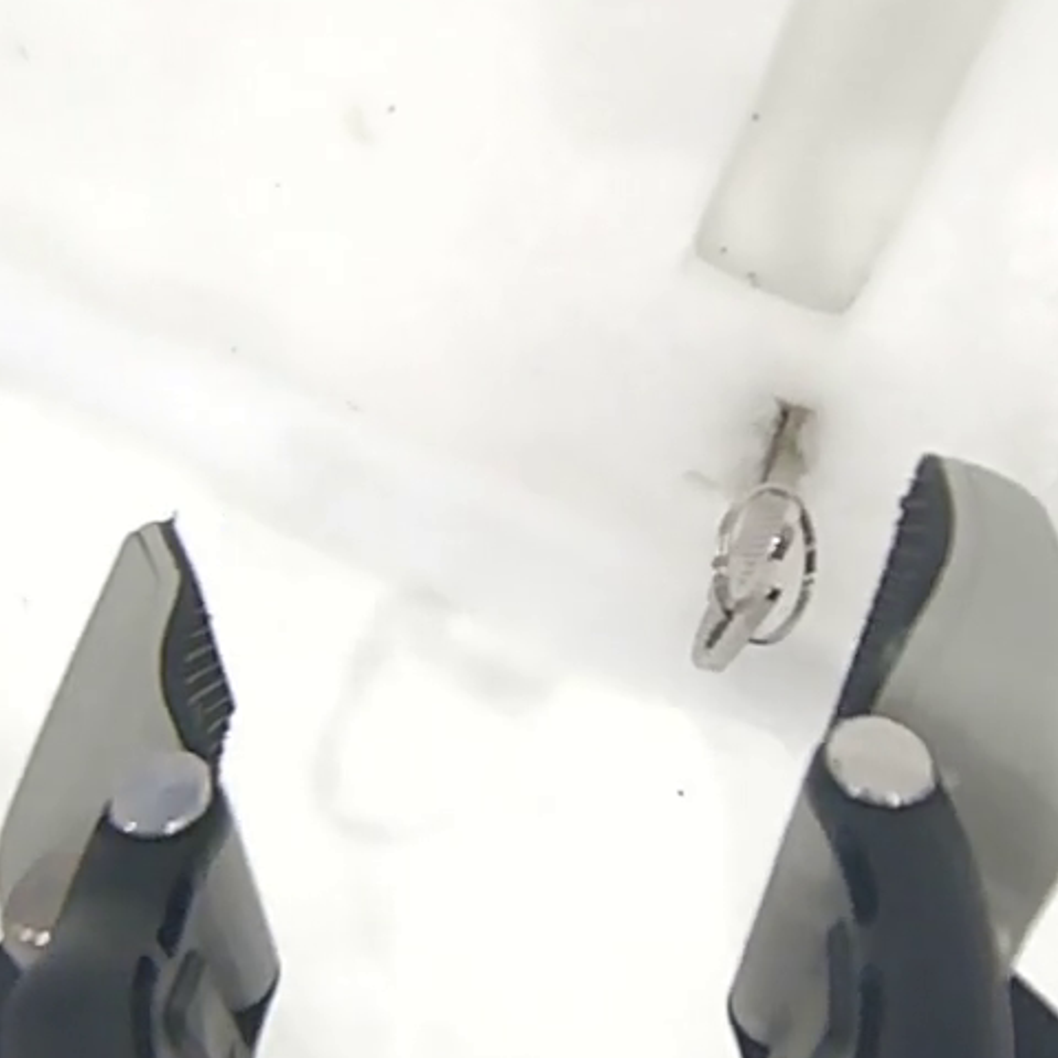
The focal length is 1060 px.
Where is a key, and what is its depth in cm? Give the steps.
Location: (752, 560)
Edge pixels: (746, 649), (798, 406)
Size in pixels = sqrt((798 - 746)**2 + (649 - 406)**2) = 249 px
Real size ~ 3.5 cm
Depth = focal length * real size / size in pixels = 1060 * 3.5 / 249 = 14.9 cm
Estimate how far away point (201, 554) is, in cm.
22.4
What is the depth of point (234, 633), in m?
0.229
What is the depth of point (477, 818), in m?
0.225
